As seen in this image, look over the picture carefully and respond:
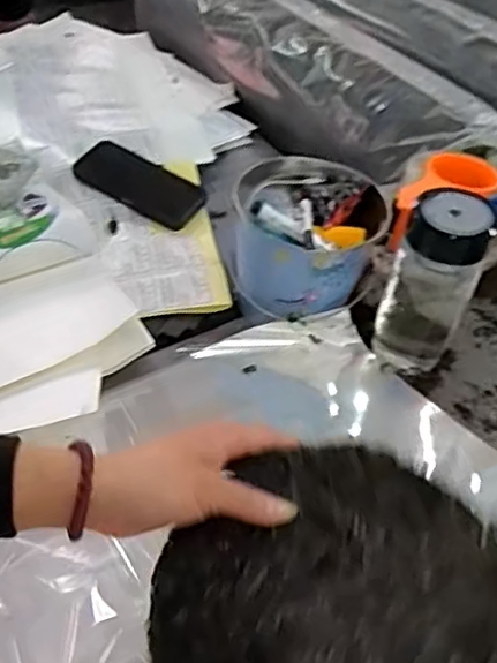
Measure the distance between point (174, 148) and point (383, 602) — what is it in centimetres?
70.7

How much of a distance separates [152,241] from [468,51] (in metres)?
0.568

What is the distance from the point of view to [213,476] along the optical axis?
0.389 m

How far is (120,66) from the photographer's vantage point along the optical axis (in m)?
1.134

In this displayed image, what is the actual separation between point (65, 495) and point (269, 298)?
0.384 m

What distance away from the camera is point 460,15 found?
1119mm

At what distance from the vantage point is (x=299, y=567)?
1.315 ft

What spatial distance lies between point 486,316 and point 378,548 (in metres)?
0.468

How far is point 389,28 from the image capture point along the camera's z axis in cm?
111.3

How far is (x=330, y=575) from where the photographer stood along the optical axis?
1.305ft

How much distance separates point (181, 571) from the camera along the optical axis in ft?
1.340

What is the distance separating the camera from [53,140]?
0.932 meters

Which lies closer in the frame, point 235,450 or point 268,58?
point 235,450

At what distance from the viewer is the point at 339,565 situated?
401 millimetres

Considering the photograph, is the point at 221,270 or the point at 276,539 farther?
the point at 221,270

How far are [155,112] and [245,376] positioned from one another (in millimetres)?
492

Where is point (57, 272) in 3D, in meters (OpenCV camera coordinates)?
(-0.221, -0.067, 0.787)

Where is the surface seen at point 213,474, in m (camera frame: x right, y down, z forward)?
(-0.020, 0.082, 0.391)

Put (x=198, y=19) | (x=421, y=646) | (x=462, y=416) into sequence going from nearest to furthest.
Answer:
(x=421, y=646) → (x=462, y=416) → (x=198, y=19)

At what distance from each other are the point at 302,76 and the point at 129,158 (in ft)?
0.911

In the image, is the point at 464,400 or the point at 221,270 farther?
the point at 221,270

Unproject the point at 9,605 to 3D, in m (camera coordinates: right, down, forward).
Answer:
(-0.195, 0.224, 0.539)

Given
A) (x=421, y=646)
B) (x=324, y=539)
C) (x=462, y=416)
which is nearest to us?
(x=421, y=646)
